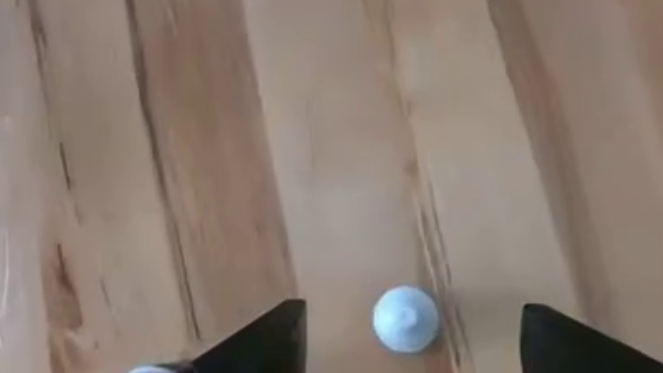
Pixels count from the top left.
1. Work out how much farther the point at (87, 143) lies from the camera than the point at (368, 345) does. Report lengths in centimetres. A rough figure will do. Leave out the unit.
4
2. How far back from the lens is the point at (431, 267) (centimetres)? A rough figure will do. Leave out the unit.
18
3. Estimate the camera's range to the point at (167, 0). Report lengths in centimetres. A rough figure will do. Leave out the unit.
22
4. What distance separates the point at (29, 250) from the camera (centimetres)? A rough figure will do. Leave out the unit.
20
5. The point at (626, 151) is how far from the camera (centimetres)? A rough figure will do. Leave out the unit.
18
6. Estimate how far from the lens the point at (233, 155) is. Report lengths in centimetres. A rough figure will do. Leave out the unit.
20
7. If you measured straight from the point at (431, 267) to the point at (233, 155) with a ruler, what would you get (centimetres)? A rough figure will do. Leave out the unit.
8
